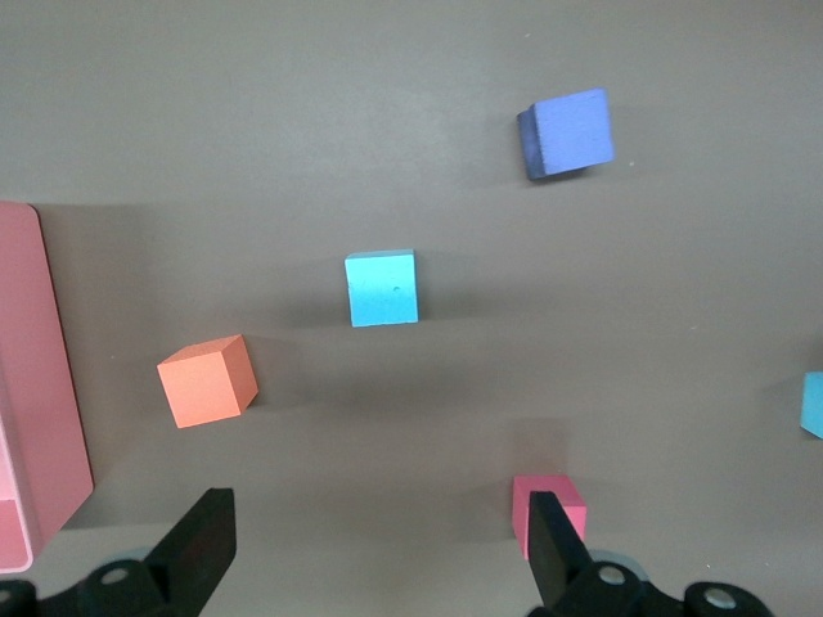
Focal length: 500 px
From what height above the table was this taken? It's 0.48 m up.
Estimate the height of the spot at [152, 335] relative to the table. Its height is 0.00 m.
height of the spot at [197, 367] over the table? It's 0.06 m up.
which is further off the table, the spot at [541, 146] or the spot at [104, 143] The spot at [541, 146] is higher.
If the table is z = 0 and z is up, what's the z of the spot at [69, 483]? It's 0.04 m up.
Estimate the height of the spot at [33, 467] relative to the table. Its height is 0.08 m.
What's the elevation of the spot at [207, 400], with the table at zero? Its height is 0.06 m.
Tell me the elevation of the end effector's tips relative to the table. The drop is 0.34 m.
